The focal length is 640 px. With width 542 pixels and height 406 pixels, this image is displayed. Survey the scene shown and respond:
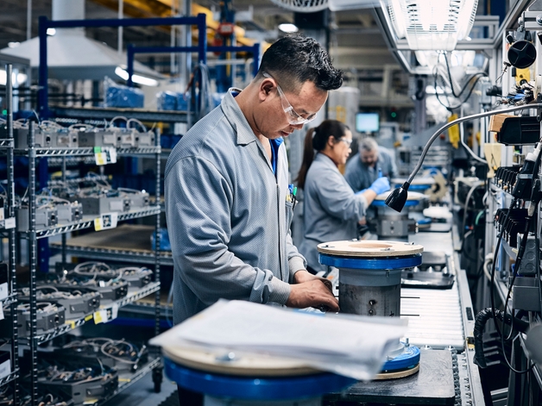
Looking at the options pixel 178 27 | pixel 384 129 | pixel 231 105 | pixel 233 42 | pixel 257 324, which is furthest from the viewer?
pixel 384 129

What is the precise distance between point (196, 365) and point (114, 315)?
291cm

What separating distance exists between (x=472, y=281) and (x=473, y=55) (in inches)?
68.3

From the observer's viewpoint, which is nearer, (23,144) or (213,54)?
(23,144)

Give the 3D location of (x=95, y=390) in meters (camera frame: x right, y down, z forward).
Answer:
(-0.98, 1.05, 3.53)

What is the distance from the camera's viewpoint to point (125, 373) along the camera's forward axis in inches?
158

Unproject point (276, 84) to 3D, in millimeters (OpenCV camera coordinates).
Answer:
(17, -355, 1909)

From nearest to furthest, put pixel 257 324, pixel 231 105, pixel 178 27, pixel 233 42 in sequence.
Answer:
pixel 257 324
pixel 231 105
pixel 233 42
pixel 178 27

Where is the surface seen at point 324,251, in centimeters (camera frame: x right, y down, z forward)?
(16, 14, 185)

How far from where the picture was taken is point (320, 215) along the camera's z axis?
4.26 m

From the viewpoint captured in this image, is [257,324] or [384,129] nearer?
[257,324]

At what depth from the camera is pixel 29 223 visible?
3082 millimetres

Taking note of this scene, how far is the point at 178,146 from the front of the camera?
6.07 ft

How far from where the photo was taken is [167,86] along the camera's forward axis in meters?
6.96

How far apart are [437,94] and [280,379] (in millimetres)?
3321

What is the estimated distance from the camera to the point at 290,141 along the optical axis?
604 cm

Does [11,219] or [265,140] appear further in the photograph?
[11,219]

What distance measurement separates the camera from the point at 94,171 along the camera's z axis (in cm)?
668

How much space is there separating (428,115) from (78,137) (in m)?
9.34

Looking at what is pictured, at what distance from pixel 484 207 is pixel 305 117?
2663 mm

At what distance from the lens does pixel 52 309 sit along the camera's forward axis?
3.28 metres

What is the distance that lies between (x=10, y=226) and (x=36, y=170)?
2083mm

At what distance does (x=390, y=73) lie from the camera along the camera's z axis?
54.5ft
